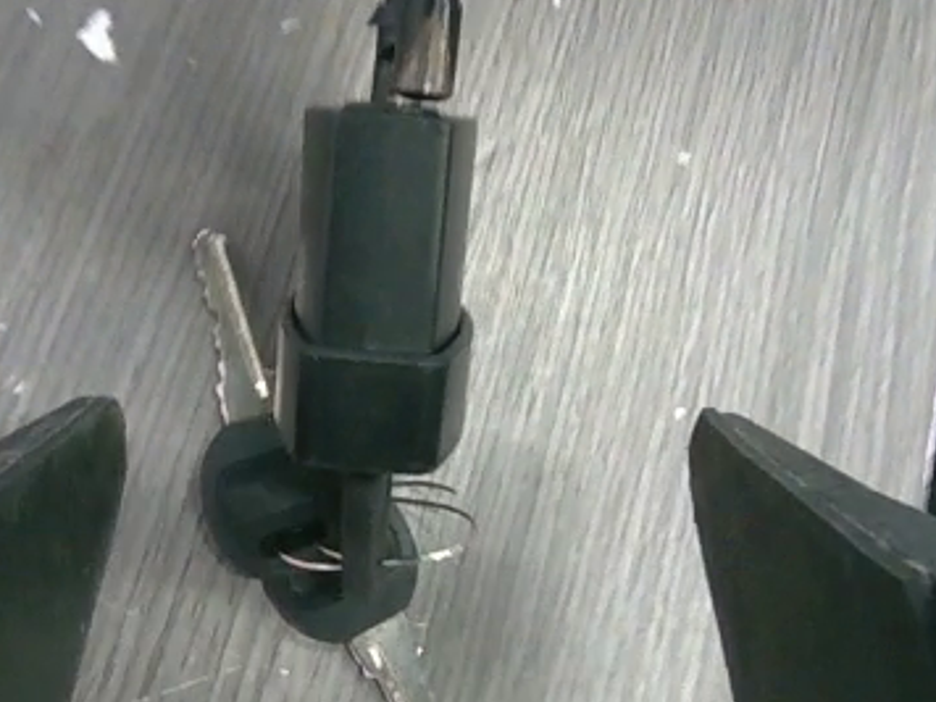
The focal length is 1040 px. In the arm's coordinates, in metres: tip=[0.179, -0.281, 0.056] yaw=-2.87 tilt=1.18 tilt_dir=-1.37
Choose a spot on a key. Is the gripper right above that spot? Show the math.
Key: at (385, 655)
Going straight down, the gripper lands at: (403, 424)
Gap right in the picture ≈ 0.005 m
Gap up in the picture ≈ -0.034 m
Picture right, in the arm's axes = (cos(yaw), sin(yaw)) = (cos(-2.87), sin(-2.87)) = (-0.963, -0.268)
Picture up, in the arm's axes = (-sin(yaw), cos(yaw)) = (0.268, -0.963)
Move = gap right · picture right + gap up · picture up = 0.005 · (-0.963, -0.268) + (-0.034) · (0.268, -0.963) = (-0.014, 0.031) m
Target = tip + move = (0.179, -0.281) + (-0.014, 0.031) = (0.165, -0.250) m
Length of the move = √((-0.014)² + 0.031²) = 0.034 m
Lined up (within 0.02 m)? 0.034 ≥ 0.02, so no
